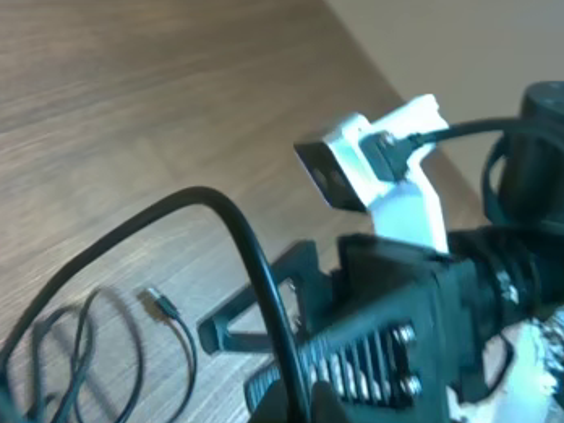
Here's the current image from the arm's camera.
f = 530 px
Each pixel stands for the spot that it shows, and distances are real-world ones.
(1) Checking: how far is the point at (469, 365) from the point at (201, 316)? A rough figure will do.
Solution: 28 cm
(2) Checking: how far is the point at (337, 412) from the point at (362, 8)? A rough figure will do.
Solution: 83 cm
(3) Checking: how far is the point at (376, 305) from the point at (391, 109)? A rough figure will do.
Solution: 66 cm
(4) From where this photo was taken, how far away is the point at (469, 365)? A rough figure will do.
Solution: I'd estimate 22 cm.
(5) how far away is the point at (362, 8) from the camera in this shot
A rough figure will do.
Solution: The camera is 82 cm from the point at (362, 8).
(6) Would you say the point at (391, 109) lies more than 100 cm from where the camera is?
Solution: no
